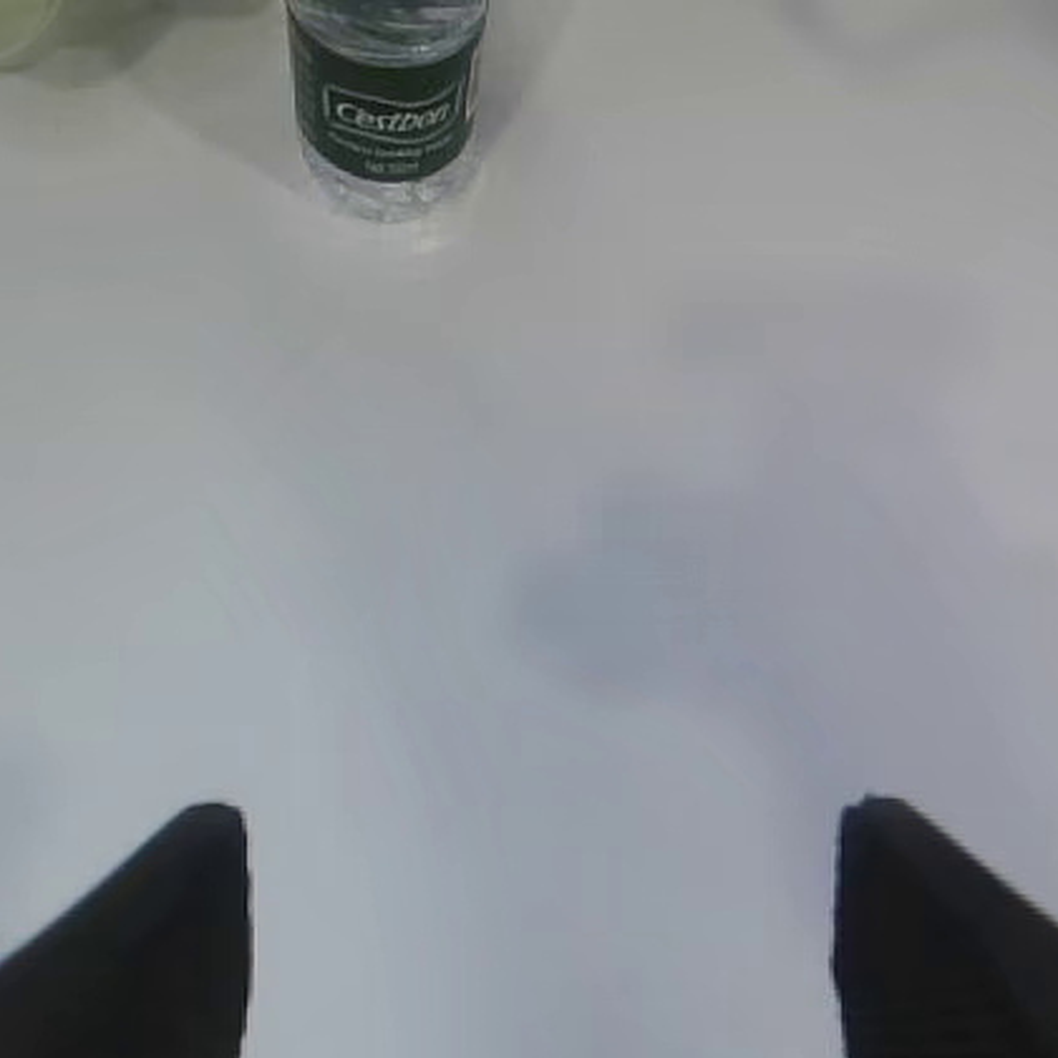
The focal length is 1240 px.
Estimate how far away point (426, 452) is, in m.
0.40
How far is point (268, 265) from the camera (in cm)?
41.9
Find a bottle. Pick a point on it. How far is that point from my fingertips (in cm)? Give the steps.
Where the fingertips would meet: at (545, 888), depth ≈ 12.0 cm
Bottle: at (384, 69), depth ≈ 35.9 cm
Forward = object depth - fingertip depth = 35.9 - 12.0 = 23.9 cm
Right of the fingertips ≈ -4.2 cm
Down from the fingertips ≈ -17.4 cm
Distance = sqrt(forward^2 + right^2 + down^2) = sqrt(23.9^2 + (-4.2)^2 + (-17.4)^2) = 29.9 cm
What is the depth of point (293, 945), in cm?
34.6
